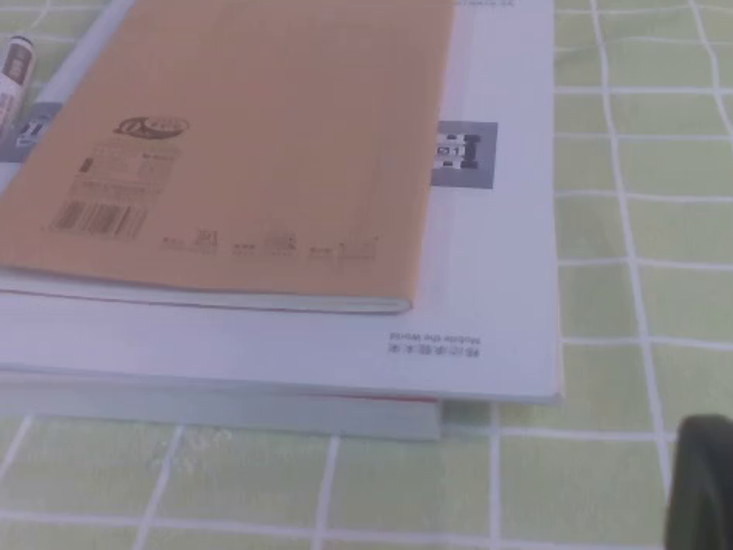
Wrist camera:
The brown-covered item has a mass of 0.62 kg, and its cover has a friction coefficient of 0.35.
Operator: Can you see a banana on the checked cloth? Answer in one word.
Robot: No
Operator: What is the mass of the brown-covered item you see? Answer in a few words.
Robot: 0.62 kg
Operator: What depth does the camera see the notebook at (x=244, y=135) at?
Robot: approximately 35.5 cm
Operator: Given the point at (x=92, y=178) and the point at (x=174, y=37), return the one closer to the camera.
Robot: the point at (x=92, y=178)
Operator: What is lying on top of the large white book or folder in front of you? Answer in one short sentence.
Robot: A brown notebook is lying on top of it.
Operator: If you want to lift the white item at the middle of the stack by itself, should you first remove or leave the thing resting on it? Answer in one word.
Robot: Remove
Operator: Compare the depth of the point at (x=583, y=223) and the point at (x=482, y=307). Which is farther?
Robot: the point at (x=583, y=223)
